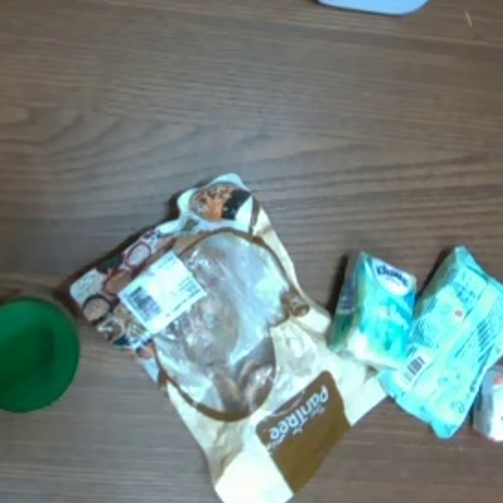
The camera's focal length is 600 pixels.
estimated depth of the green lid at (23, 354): 14.0in
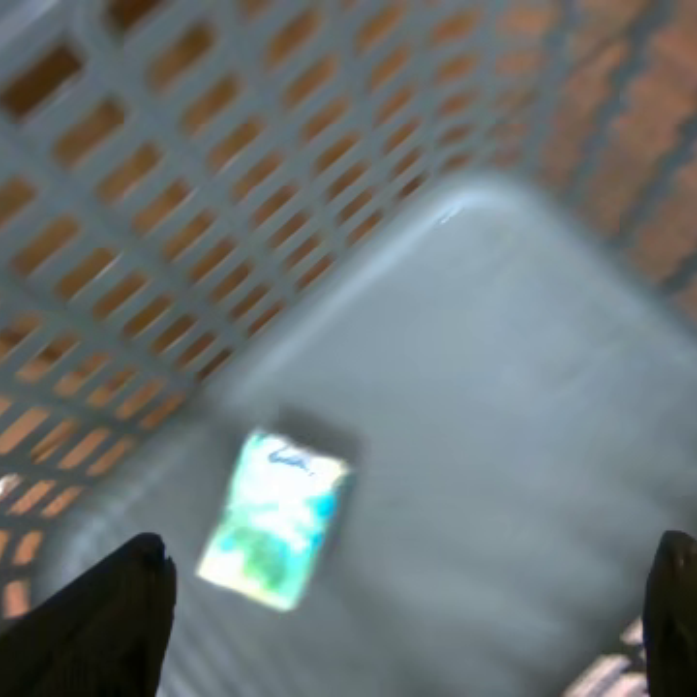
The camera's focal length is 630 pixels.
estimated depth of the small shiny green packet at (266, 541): 12.3in
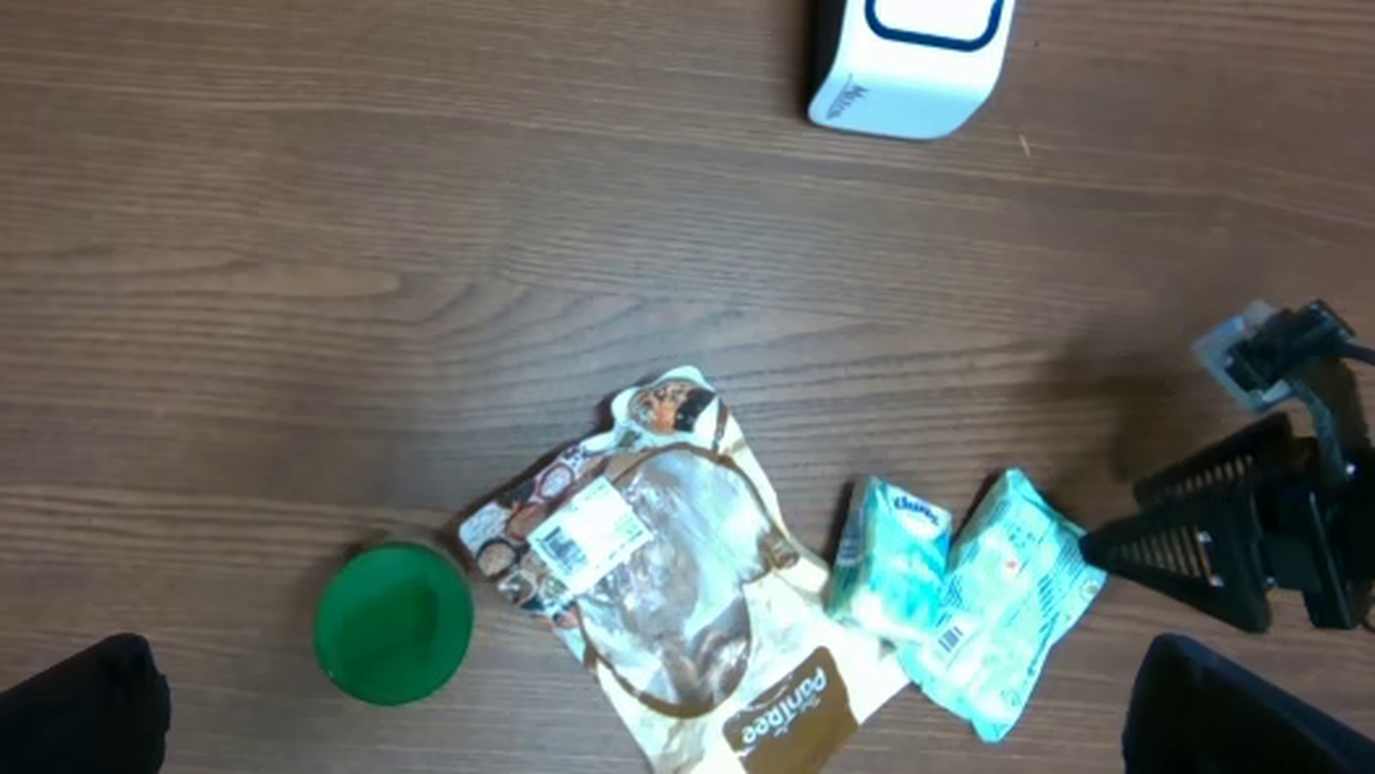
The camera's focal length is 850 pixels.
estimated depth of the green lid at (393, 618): 14.0in
